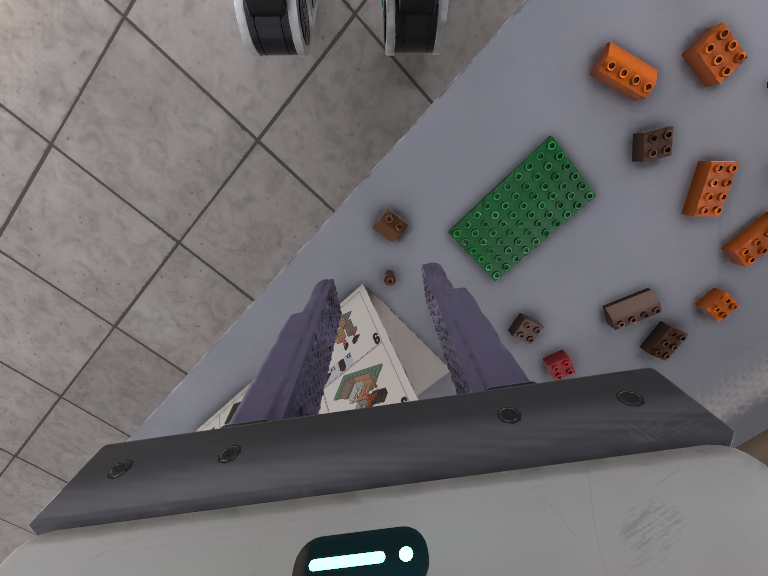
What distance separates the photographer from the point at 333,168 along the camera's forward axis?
43.53 inches

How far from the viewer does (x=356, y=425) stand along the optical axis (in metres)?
0.073

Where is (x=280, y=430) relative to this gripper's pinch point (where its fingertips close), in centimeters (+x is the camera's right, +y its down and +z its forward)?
(-2.1, 3.1, -13.3)

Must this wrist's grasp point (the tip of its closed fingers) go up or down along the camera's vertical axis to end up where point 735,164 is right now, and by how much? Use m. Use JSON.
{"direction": "up", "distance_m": 0.143}

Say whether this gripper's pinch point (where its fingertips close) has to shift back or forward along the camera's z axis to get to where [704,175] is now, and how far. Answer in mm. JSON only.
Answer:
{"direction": "forward", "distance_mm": 193}

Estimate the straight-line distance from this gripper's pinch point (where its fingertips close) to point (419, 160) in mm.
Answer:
253

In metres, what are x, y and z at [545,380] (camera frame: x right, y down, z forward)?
(0.250, 0.143, 0.525)

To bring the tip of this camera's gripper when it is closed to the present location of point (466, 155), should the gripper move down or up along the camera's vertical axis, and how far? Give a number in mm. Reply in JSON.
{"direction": "up", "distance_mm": 159}

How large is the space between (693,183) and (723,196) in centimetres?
3.4

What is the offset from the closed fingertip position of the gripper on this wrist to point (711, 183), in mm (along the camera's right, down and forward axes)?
(386, -123, 189)

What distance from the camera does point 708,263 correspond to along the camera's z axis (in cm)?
45.8

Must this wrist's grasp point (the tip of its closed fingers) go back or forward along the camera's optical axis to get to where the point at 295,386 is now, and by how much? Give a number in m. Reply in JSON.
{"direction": "back", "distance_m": 0.098}

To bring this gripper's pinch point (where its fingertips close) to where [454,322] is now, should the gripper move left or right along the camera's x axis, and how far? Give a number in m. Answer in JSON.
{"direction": "right", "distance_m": 0.029}

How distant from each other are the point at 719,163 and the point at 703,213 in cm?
5.7

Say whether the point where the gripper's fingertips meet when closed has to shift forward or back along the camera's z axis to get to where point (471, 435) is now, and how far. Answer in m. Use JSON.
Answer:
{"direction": "back", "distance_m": 0.143}

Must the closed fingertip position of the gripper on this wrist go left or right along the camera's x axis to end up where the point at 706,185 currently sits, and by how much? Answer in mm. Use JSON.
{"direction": "right", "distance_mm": 384}

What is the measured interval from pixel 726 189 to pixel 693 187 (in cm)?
3.1

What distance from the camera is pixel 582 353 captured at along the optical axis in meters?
0.508

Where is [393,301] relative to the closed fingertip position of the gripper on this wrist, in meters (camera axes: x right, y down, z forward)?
(0.015, 0.018, 0.264)

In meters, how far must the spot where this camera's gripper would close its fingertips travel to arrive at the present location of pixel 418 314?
0.279
